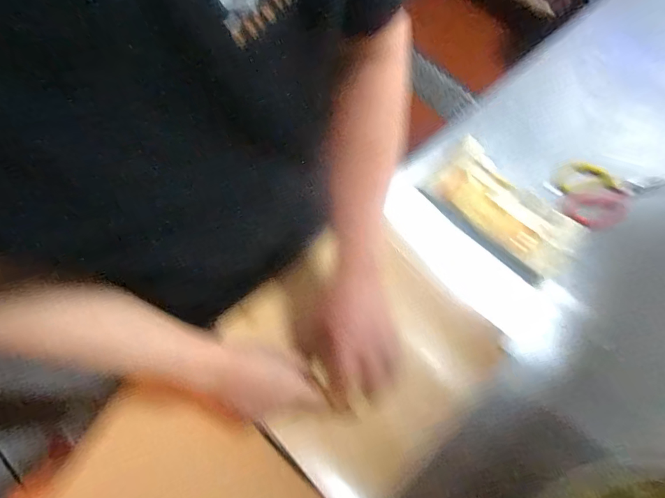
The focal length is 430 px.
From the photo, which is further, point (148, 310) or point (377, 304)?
point (377, 304)

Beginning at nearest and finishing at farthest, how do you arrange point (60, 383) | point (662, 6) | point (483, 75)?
point (662, 6) < point (60, 383) < point (483, 75)

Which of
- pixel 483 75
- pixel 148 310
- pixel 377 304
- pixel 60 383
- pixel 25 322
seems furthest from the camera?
pixel 483 75

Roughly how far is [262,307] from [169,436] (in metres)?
0.222

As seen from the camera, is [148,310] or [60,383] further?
[60,383]

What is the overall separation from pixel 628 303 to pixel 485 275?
0.358m

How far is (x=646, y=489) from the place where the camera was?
1.641ft

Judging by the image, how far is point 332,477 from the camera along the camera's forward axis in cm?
54.3

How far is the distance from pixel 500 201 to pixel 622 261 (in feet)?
1.639

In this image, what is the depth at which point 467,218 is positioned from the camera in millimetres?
667

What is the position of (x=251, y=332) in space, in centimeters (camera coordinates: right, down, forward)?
(-11.6, 11.9, 60.5)

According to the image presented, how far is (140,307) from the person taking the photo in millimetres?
475

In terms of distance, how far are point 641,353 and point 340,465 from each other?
0.712m

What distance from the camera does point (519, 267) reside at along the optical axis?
2.127ft

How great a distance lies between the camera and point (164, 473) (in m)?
0.579

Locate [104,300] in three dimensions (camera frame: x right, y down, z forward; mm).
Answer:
(-242, 55, 451)

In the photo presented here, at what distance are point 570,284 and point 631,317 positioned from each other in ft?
0.544

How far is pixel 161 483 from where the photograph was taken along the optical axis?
57.2 cm

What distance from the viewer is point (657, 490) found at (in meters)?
0.497

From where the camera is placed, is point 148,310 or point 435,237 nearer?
point 148,310

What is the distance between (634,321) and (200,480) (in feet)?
2.959

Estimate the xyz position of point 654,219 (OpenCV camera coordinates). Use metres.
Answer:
(0.672, -0.062, 0.888)

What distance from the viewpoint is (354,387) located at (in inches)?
20.85
